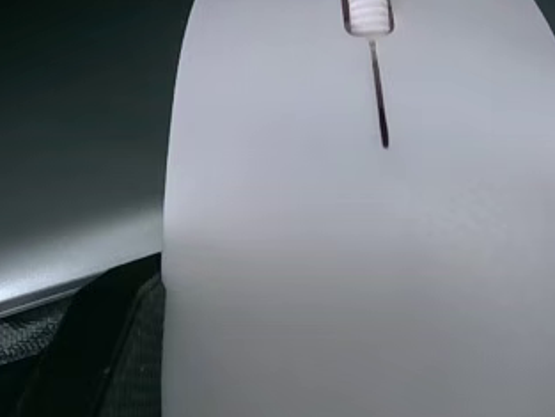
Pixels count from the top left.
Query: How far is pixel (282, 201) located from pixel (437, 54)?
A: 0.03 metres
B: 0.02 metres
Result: A
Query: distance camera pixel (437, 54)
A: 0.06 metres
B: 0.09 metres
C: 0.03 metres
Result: B
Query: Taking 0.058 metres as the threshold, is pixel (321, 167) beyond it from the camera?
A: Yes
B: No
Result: A
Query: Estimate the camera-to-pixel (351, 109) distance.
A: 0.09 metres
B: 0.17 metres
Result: A
